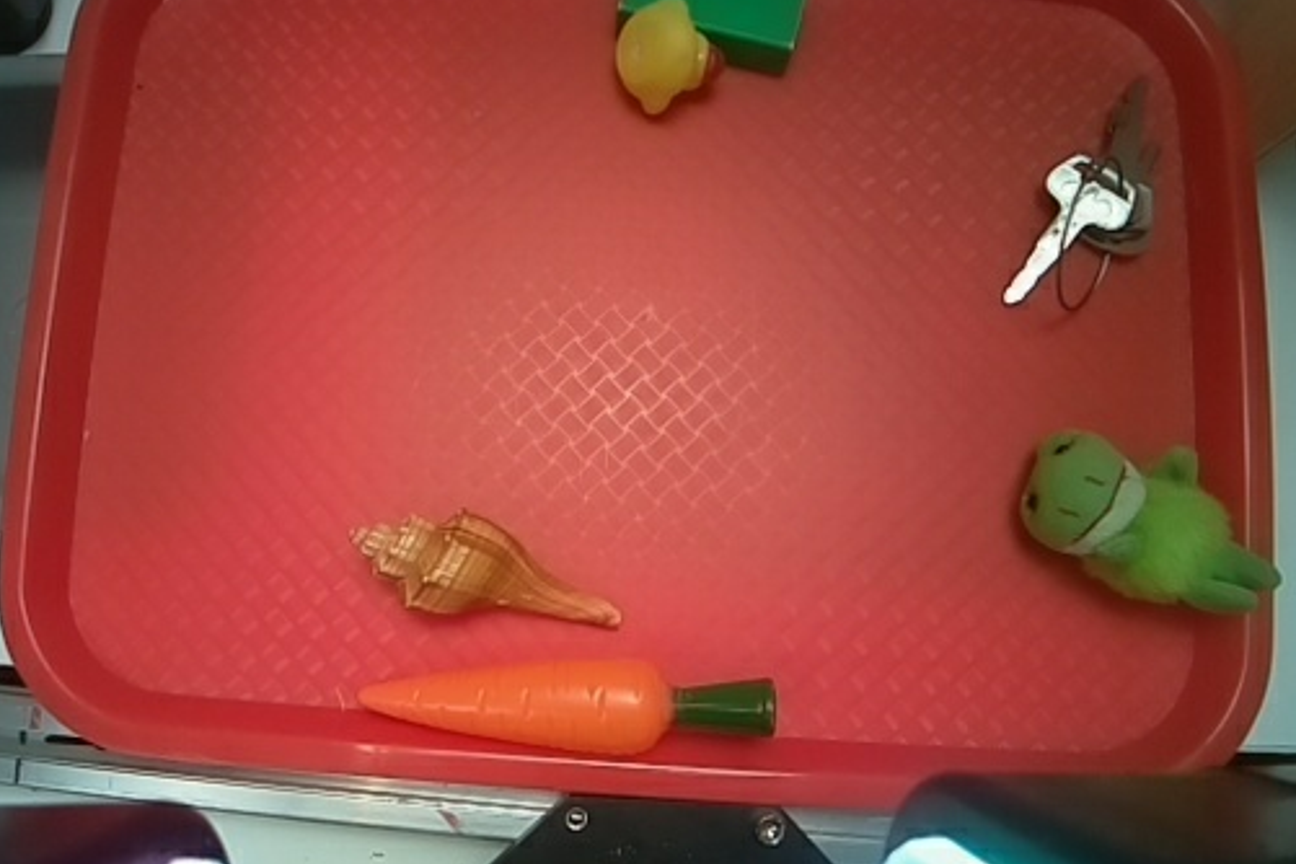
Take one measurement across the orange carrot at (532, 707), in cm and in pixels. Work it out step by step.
True size ≈ 12.6 cm
Endpoints: (366, 707), (774, 707)
Size in pixels = 774 − 366 = 408 px
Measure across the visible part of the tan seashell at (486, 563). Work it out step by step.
True size ≈ 2.7 cm
Endpoints: (484, 609), (489, 524)
Size in pixels = √((489 − 484)² + (609 − 524)²) = 85 px
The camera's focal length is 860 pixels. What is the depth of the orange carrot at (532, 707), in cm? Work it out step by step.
Depth = focal length × true size ÷ size in pixels = 860 × 12.6 ÷ 408 = 26.6 cm
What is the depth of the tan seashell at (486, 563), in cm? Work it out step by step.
Depth = focal length × true size ÷ size in pixels = 860 × 2.7 ÷ 85 = 27.3 cm
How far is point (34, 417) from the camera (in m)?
0.279
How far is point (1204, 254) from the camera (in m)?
0.273
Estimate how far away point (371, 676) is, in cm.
27.9
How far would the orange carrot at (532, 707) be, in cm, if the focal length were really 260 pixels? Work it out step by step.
Depth = focal length × true size ÷ size in pixels = 260 × 12.6 ÷ 408 = 8.0 cm
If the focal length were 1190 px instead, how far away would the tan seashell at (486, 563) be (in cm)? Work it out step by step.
Depth = focal length × true size ÷ size in pixels = 1190 × 2.7 ÷ 85 = 37.8 cm
